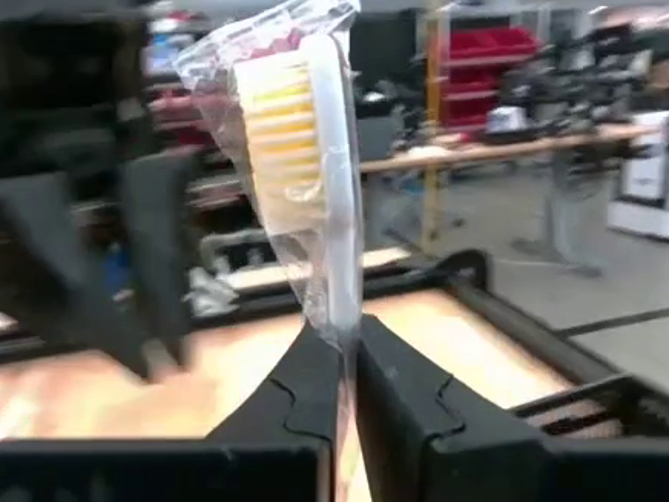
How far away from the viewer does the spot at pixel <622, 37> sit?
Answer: The camera is 374.7 cm from the spot at pixel <622, 37>.
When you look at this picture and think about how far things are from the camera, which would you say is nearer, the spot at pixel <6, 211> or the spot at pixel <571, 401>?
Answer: The spot at pixel <6, 211> is closer.
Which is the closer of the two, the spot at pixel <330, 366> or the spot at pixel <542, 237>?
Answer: The spot at pixel <330, 366>, it seems.
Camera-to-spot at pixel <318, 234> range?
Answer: It's about 9.7 cm away.
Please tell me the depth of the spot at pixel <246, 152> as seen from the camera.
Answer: Approximately 10.0 cm.
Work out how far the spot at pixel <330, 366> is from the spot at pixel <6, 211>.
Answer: That's roughly 12.8 cm.
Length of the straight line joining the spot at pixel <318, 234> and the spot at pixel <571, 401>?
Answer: Best guess: 35.7 cm.
